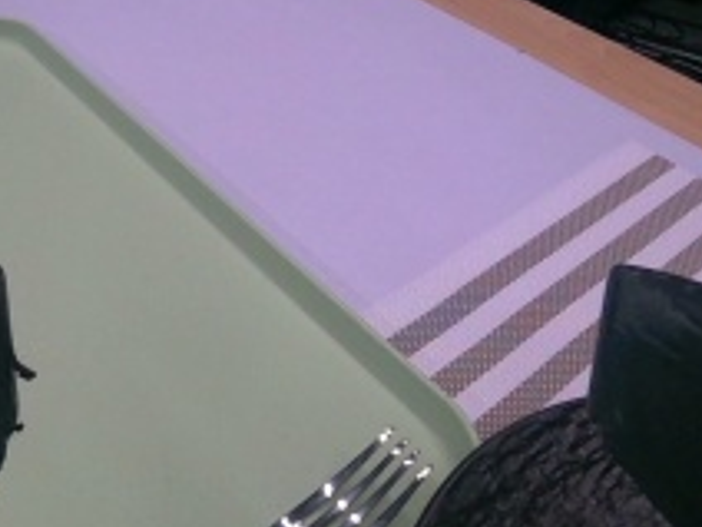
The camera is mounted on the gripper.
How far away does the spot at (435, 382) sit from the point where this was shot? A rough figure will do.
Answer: 28 centimetres
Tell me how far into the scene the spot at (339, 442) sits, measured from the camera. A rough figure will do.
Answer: 25 centimetres
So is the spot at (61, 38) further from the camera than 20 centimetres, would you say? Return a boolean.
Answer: True
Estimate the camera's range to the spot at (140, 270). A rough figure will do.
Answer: 29 centimetres
